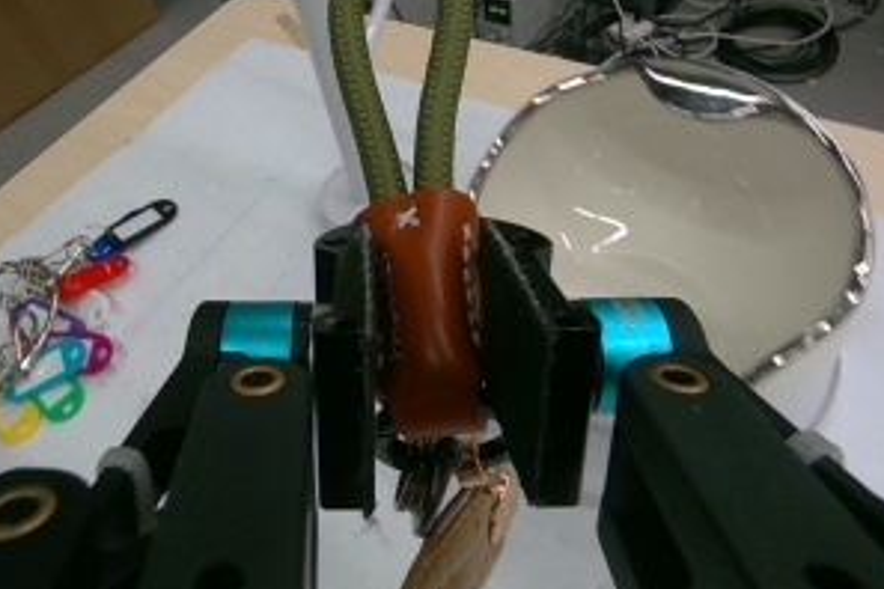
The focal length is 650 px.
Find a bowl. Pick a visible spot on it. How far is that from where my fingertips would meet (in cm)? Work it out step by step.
Where the fingertips would meet: at (410, 289), depth ≈ 11.2 cm
Bowl: at (683, 221), depth ≈ 26.8 cm
Forward = object depth − fingertip depth = 26.8 − 11.2 = 15.6 cm
Right of the fingertips ≈ 12.6 cm
Down from the fingertips ≈ -1.9 cm
Distance = √(forward² + right² + down²) = √(15.6² + 12.6² + (-1.9)²) = 20.1 cm
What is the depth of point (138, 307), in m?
0.363
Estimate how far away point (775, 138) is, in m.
0.208
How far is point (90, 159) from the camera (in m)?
0.492
